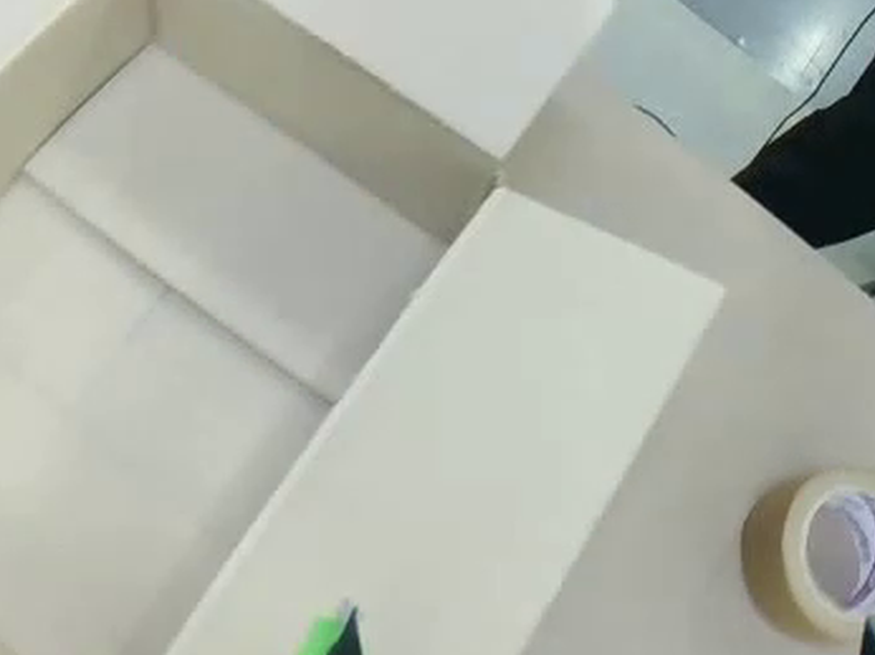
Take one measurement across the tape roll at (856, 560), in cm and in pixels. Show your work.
Actual span: about 10.2 cm
Opposite edges: (827, 471), (840, 638)
Span in the image = sqrt((840 - 827)^2 + (638 - 471)^2) = 168 px
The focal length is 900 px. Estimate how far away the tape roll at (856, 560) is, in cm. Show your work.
Depth = focal length * actual span / span in the image = 900 * 10.2 / 168 = 54.6 cm
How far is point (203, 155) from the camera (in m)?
0.506
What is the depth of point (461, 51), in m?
0.444
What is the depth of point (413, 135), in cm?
46.5
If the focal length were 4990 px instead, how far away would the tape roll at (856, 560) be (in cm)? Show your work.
Depth = focal length * actual span / span in the image = 4990 * 10.2 / 168 = 303.0 cm
